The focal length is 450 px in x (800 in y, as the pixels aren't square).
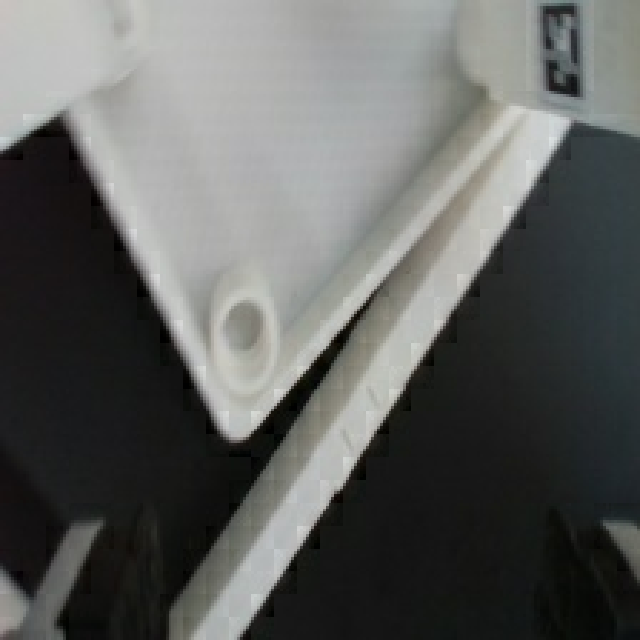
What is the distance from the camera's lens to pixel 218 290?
23.6cm

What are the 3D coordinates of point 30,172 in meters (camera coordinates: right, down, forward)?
(-0.136, -0.037, 0.209)

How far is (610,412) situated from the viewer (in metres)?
0.335

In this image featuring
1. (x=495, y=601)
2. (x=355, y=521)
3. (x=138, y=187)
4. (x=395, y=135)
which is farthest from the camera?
(x=495, y=601)

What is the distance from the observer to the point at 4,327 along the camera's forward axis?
21.9cm

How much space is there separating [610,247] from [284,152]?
0.226 meters

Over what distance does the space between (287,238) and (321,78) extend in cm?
5.1

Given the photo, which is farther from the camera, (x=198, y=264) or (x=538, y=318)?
(x=538, y=318)

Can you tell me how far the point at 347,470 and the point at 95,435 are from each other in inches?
5.31

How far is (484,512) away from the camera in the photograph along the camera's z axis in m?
0.320

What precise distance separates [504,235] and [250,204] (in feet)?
0.519

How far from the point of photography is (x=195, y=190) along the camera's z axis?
229 mm

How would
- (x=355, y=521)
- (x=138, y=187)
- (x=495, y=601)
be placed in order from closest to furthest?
(x=138, y=187)
(x=355, y=521)
(x=495, y=601)

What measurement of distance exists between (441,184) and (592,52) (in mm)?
82

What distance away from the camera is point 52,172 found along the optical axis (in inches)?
8.33

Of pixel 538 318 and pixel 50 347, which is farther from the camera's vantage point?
pixel 538 318

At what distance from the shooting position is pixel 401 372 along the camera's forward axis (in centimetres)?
24.9

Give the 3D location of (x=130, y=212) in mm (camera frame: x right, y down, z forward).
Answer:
(-88, -26, 204)

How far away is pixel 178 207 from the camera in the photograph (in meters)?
0.228

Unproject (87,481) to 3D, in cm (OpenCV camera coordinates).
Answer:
(-12.8, 5.0, 24.3)

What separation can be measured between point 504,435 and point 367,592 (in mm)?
112

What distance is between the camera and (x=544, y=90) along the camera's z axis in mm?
193

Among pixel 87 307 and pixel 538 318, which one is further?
pixel 538 318
